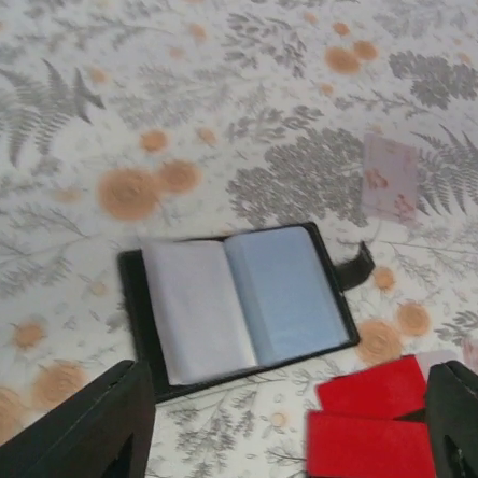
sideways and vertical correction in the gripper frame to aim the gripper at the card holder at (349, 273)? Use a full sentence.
It's 4.7 cm to the right and 12.4 cm down in the gripper's frame.
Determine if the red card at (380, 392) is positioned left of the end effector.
nope
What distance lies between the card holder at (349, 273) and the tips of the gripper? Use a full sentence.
The distance from the fingertips to the card holder at (349, 273) is 27.9 cm.
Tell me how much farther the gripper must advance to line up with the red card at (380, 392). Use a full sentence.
The axial distance from the jaws to the red card at (380, 392) is 17.9 cm.
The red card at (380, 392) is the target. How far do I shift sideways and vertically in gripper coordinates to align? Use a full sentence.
It's 6.6 cm to the right and 18.2 cm down in the gripper's frame.
